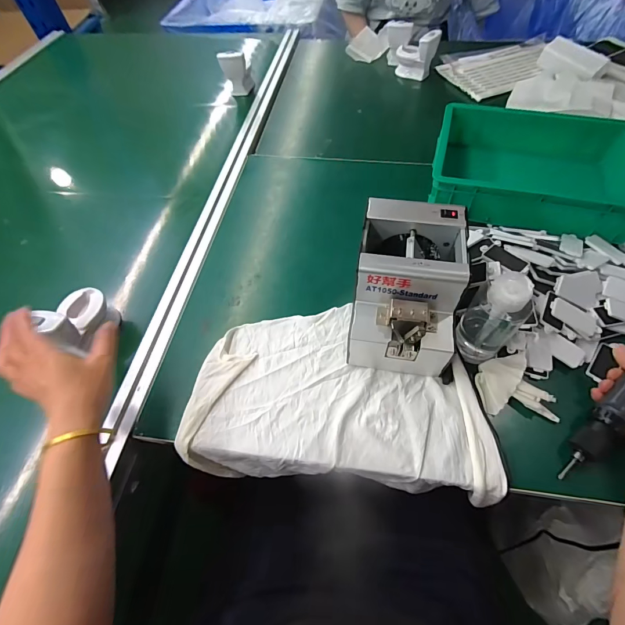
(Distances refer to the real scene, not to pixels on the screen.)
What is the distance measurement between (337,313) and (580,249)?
1.271ft

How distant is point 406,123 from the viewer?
0.920 metres

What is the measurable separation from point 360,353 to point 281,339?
0.383 feet

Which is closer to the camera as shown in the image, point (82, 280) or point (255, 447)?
point (255, 447)

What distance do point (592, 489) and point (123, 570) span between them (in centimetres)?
100.1

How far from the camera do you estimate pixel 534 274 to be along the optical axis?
0.477 m

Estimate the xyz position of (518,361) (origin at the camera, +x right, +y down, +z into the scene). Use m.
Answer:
(0.270, 0.065, 0.434)

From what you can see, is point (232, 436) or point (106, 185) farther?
point (106, 185)

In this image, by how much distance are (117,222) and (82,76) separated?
64.1 centimetres

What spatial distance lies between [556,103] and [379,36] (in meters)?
0.480

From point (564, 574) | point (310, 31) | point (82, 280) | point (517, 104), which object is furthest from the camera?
point (82, 280)

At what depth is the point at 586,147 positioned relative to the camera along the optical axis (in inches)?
24.97

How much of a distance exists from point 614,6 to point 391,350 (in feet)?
4.990

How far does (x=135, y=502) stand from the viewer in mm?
868

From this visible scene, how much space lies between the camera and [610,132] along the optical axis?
1.989 feet

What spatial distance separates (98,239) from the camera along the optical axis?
166.6 centimetres

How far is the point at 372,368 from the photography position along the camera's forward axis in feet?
1.513

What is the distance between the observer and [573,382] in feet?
1.422

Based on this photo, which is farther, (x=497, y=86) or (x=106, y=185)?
(x=106, y=185)

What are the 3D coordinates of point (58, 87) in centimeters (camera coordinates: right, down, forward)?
(-90.0, -79.6, 124.3)

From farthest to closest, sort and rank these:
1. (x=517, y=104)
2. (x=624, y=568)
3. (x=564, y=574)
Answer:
(x=517, y=104) → (x=564, y=574) → (x=624, y=568)

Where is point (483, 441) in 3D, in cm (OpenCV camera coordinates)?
(20.6, 15.6, 39.9)

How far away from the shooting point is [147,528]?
0.901 m
